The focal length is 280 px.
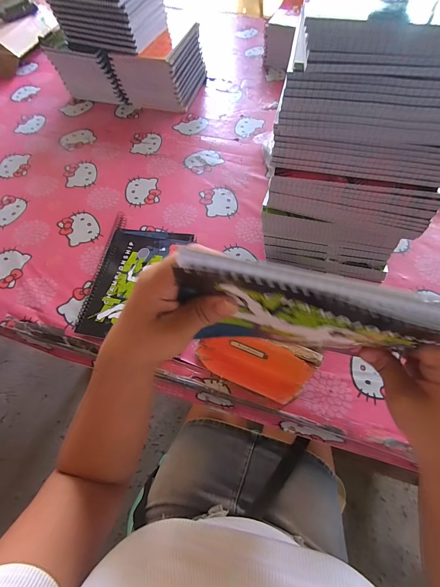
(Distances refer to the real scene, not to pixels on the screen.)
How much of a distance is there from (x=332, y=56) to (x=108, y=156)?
55.4 cm

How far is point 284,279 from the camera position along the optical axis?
0.142 metres

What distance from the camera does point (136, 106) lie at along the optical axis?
74.6 centimetres

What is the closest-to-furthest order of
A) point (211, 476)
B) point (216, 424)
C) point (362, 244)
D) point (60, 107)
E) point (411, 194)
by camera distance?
point (411, 194), point (362, 244), point (211, 476), point (216, 424), point (60, 107)

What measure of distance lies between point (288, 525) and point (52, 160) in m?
0.847

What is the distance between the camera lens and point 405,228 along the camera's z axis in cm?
35.3

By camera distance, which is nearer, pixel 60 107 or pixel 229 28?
pixel 60 107

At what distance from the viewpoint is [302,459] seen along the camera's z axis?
506 mm

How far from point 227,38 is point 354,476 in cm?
237.2

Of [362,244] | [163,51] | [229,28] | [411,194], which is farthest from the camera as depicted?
[229,28]

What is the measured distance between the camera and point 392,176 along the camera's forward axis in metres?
0.322

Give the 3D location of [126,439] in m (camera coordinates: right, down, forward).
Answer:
(-0.097, 0.150, 0.292)

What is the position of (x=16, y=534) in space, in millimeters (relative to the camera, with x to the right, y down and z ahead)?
(-159, 188, 220)

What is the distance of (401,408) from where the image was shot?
0.240 m

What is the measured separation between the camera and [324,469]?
1.685 ft

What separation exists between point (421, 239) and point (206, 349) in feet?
1.414

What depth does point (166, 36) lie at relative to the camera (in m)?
0.712

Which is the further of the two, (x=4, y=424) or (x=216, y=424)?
(x=4, y=424)

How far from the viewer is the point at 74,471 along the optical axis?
0.284 m

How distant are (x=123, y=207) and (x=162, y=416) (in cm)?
92.8

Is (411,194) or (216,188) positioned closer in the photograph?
(411,194)

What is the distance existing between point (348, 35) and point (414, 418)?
12.74 inches

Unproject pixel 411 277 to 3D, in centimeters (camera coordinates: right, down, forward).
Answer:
(32.1, -2.7, 47.4)
